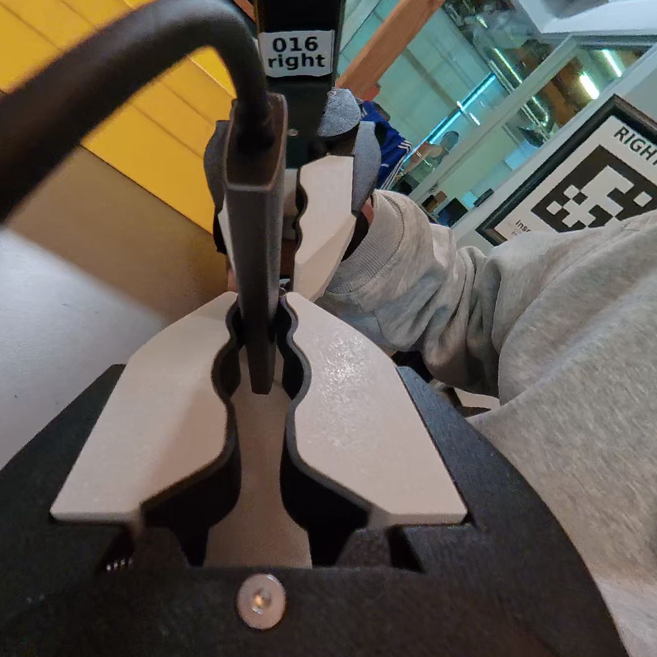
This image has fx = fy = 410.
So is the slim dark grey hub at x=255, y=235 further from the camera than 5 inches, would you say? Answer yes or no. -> No.
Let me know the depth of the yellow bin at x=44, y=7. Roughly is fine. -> 9 inches or so.
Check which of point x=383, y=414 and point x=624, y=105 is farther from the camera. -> Point x=624, y=105 is more distant.
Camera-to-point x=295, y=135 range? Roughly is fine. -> I'd estimate 8 inches.
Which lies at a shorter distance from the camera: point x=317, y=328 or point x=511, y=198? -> Point x=317, y=328 is the nearer one.
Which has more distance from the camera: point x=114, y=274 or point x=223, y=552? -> Point x=114, y=274 is further.
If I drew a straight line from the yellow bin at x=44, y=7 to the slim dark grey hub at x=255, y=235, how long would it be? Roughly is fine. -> Just about 12 inches.
